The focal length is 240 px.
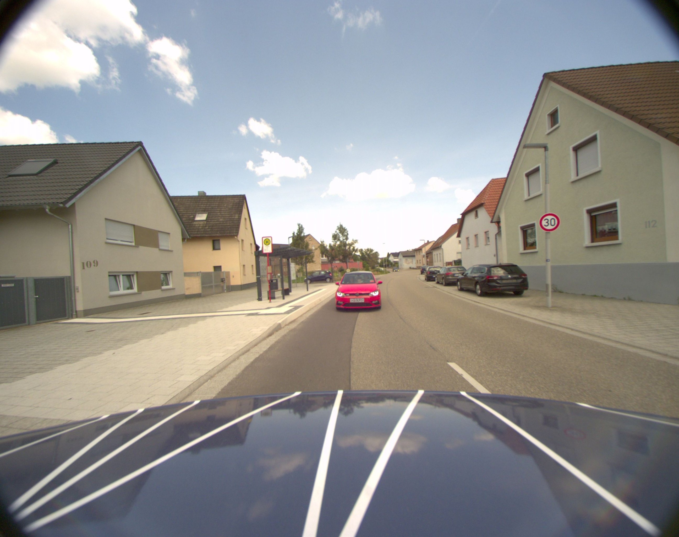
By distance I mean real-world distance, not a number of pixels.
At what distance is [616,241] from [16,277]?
76.7 ft

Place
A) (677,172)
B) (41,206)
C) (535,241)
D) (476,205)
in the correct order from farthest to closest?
(476,205) → (535,241) → (41,206) → (677,172)

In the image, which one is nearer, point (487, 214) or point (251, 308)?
point (251, 308)

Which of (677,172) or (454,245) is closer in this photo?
(677,172)

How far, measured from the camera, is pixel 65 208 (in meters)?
9.35

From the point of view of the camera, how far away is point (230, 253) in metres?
23.2

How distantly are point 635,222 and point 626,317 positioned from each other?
3860 millimetres

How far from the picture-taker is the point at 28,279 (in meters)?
9.85

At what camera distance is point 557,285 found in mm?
11036

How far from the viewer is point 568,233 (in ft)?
33.9

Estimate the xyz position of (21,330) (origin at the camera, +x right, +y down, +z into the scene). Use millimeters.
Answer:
(-11559, 2145, 8640)

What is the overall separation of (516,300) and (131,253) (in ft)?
61.2

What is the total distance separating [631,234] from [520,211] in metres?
5.67

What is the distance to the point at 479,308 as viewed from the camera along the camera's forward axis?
28.5ft

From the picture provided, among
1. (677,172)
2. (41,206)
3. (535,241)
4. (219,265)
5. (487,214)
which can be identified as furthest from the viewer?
(219,265)

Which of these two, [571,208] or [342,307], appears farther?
[571,208]

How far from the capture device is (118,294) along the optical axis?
11.9 metres

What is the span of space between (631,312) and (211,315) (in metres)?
13.6

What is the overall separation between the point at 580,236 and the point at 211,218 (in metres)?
27.2

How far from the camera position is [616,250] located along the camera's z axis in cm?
846

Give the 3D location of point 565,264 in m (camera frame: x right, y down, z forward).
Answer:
(9.99, -0.27, 10.60)

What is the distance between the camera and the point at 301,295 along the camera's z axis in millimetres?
14662

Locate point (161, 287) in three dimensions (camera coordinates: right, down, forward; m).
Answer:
(-11.11, 0.99, 14.77)
